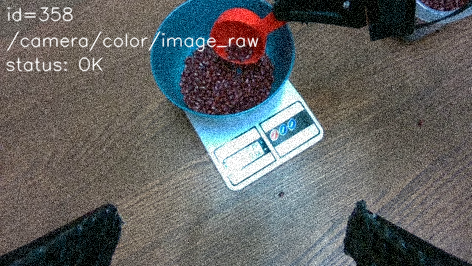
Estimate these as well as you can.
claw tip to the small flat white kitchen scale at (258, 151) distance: 0.232 m
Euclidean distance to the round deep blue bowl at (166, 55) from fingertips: 0.263 m
